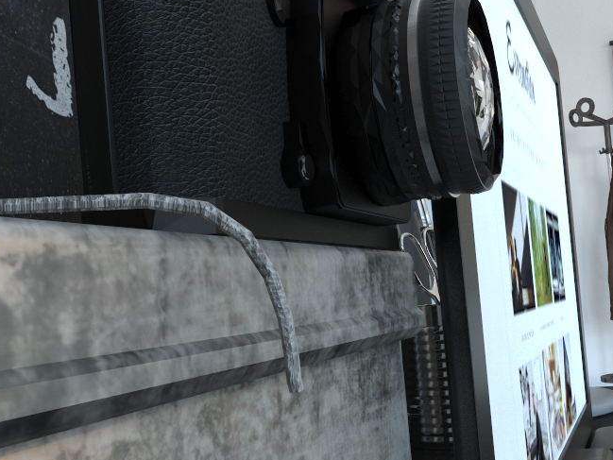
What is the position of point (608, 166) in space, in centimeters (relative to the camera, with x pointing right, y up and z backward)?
(130, 27, -359)

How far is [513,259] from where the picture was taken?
0.36 meters

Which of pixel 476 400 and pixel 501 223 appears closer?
pixel 476 400

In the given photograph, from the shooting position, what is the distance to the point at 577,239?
159 inches

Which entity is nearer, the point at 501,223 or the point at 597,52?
the point at 501,223

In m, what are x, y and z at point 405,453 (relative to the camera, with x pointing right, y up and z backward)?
(0.03, -0.06, -0.23)

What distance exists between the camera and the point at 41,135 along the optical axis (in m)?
0.59

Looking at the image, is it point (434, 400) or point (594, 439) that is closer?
point (594, 439)

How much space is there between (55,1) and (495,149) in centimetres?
49

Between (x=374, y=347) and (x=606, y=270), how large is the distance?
405 centimetres

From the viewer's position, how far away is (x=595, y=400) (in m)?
0.83

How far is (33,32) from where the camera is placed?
23.4 inches

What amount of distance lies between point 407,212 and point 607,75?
4.14 m

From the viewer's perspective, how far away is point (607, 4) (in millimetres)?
4057

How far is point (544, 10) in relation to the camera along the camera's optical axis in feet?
13.7

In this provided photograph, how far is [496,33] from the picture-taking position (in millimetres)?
381

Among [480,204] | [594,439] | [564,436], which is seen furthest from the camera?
[594,439]

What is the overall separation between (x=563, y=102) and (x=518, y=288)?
3.98m

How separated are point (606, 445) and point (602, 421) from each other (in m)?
0.24

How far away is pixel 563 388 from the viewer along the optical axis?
0.49 metres

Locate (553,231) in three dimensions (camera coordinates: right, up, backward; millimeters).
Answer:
(159, -1, -533)

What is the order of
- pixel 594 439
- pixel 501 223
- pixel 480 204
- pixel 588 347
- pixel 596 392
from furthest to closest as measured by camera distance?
pixel 588 347, pixel 596 392, pixel 594 439, pixel 501 223, pixel 480 204

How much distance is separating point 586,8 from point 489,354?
418 centimetres
